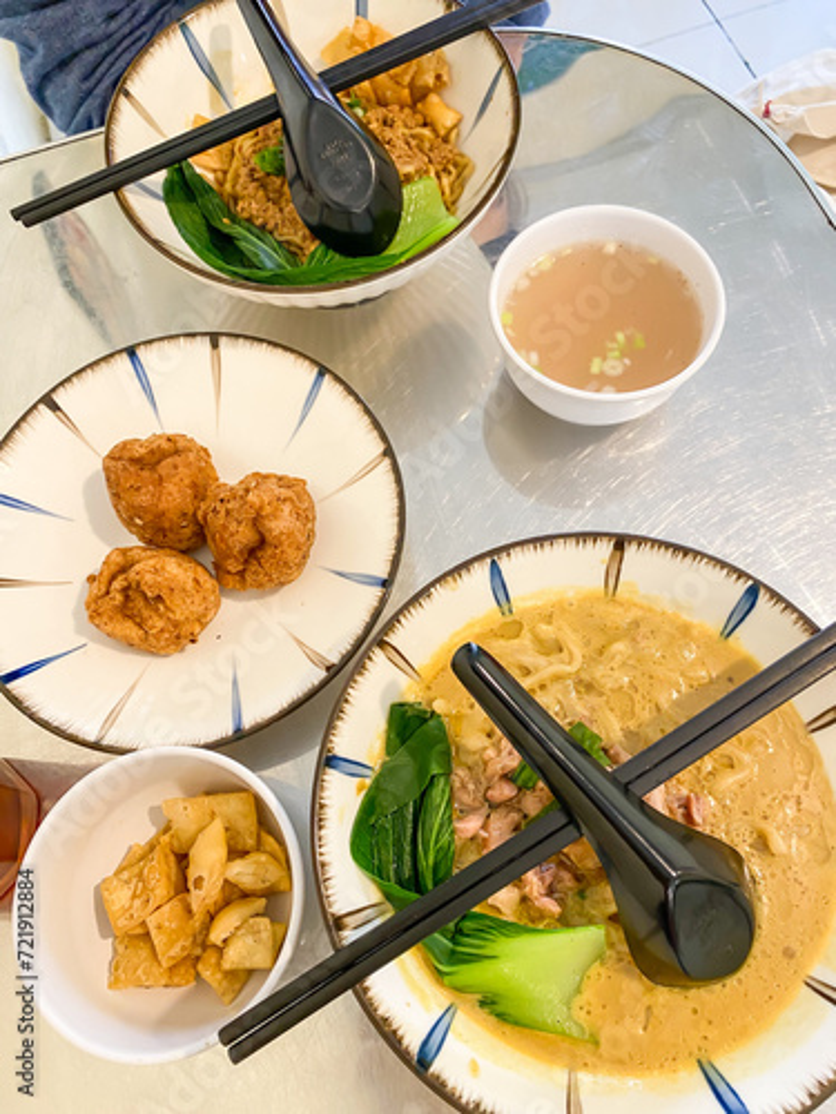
**Question:** teleop here, will the fried fish ball at (x=152, y=598) fit between the pads at 9.8cm open? Answer in JSON.
**Answer:** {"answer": true}

**Question:** Which is more close to camera, the fried fish ball at (x=152, y=598) or the black spoon at (x=632, y=843)? Answer in JSON.
**Answer:** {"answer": "black spoon"}

